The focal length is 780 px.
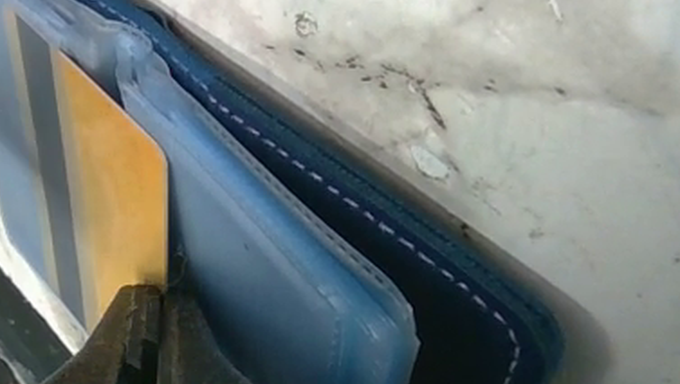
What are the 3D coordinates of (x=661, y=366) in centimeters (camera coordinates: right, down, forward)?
(3.1, 1.7, 8.4)

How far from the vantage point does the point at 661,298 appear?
8.0 centimetres

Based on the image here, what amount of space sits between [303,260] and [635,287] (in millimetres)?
38

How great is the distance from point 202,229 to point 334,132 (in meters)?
0.029

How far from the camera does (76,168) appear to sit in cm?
14.7

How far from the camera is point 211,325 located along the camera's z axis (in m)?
0.129

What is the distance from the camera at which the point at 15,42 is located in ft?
0.473

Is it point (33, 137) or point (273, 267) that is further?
point (33, 137)

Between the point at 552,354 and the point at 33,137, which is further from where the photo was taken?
the point at 33,137

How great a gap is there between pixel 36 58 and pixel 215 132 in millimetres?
49

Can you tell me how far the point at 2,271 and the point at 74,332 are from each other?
66 mm

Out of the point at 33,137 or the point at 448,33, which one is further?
the point at 33,137

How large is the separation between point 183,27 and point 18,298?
0.198 meters

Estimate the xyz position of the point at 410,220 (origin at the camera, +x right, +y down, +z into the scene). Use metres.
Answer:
(0.008, 0.004, 0.099)

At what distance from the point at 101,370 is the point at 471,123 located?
53 mm

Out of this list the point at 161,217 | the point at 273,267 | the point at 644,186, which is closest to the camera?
the point at 644,186

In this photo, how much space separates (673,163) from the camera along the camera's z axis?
0.242 feet

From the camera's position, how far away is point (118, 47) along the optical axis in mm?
124

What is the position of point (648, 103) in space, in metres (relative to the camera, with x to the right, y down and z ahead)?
(0.026, -0.008, 0.073)

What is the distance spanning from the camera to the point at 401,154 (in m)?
0.097

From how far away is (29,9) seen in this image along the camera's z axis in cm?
13.3

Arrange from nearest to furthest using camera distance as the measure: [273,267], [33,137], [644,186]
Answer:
[644,186] < [273,267] < [33,137]

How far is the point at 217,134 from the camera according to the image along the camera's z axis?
113mm
